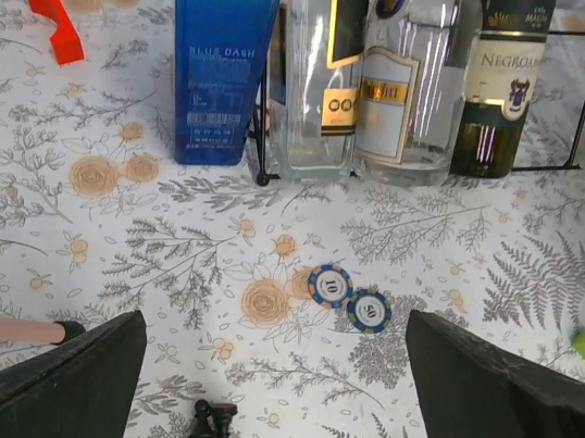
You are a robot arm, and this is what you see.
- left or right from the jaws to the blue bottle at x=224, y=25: left
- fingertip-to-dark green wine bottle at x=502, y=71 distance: 35 centimeters
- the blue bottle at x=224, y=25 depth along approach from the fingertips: 21 centimeters
